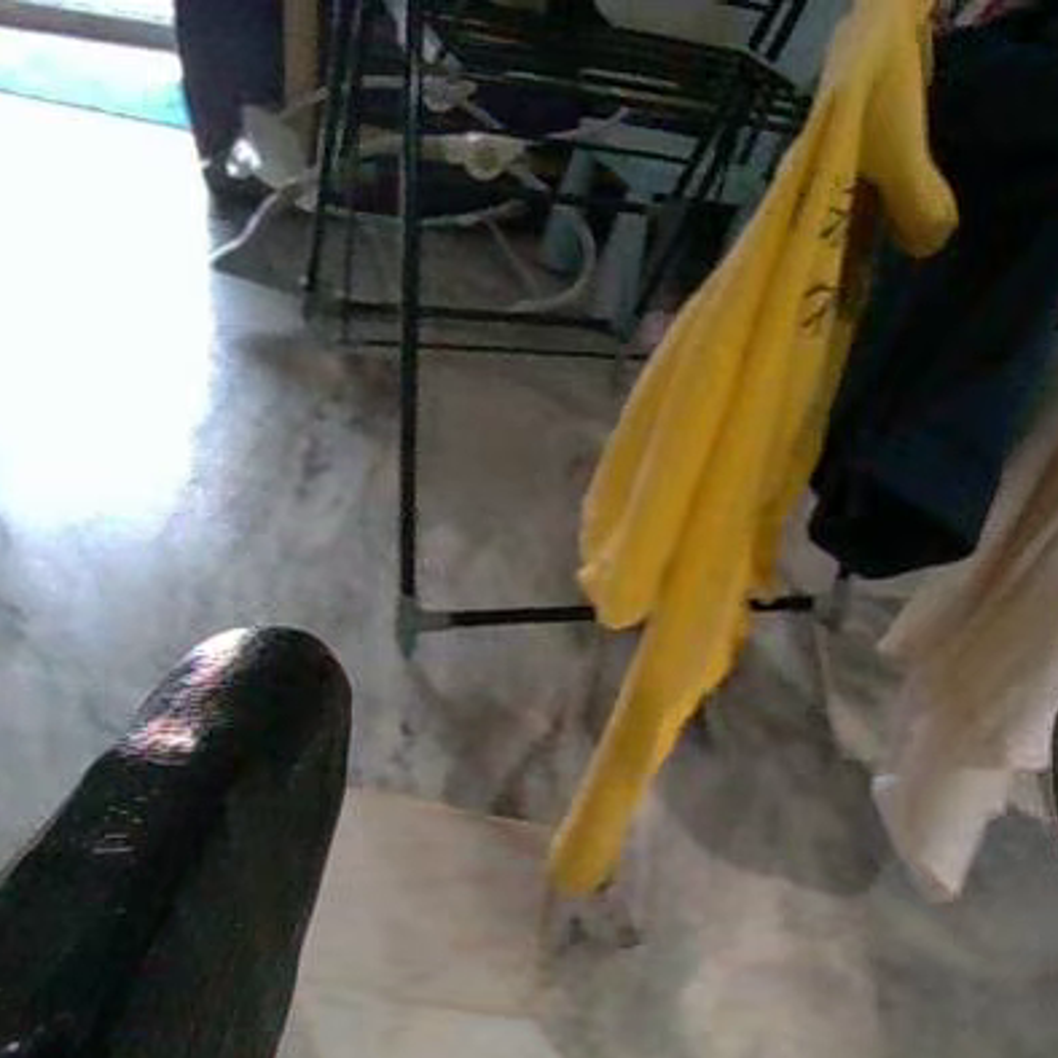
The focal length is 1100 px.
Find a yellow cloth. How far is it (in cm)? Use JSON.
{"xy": [712, 449], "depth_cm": 54.3}
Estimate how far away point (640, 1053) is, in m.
0.885
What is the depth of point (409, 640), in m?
1.202
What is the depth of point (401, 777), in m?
1.049
